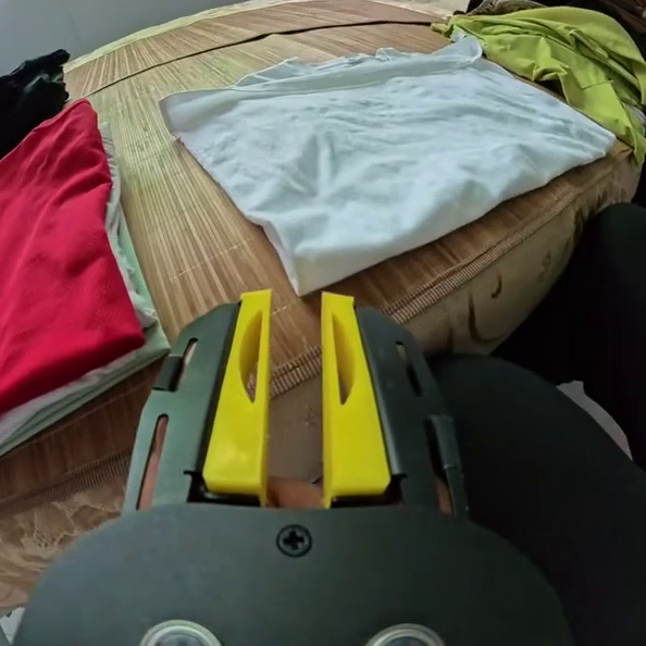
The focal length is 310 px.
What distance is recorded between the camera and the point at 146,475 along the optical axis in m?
0.06

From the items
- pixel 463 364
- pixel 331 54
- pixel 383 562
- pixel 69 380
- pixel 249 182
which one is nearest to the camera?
pixel 383 562

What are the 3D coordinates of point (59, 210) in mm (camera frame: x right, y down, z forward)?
(-279, -117, 235)

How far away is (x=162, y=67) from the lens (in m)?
0.55

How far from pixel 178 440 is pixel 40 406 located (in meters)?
0.20

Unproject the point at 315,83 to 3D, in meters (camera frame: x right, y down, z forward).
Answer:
(-0.003, -0.392, 0.411)

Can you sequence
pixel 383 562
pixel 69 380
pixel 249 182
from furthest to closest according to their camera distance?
pixel 249 182
pixel 69 380
pixel 383 562

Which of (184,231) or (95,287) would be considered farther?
(184,231)

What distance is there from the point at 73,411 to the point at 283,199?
10.56 inches

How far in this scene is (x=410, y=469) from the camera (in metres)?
0.07

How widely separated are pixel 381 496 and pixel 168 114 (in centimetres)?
47.2

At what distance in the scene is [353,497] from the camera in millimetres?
64

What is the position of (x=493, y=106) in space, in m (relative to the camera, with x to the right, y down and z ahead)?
(0.308, -0.367, 0.409)

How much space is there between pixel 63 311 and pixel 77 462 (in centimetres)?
11.9

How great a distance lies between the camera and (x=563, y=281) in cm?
40.4

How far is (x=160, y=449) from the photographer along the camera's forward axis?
2.62 inches

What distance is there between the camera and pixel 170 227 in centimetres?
27.6

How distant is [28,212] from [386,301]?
418 mm

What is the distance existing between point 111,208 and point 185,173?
0.348 ft

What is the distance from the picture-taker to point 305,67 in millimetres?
467

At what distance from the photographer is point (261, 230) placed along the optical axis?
270 millimetres

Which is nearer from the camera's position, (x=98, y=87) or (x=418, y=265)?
(x=418, y=265)

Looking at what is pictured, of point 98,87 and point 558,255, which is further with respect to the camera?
point 98,87
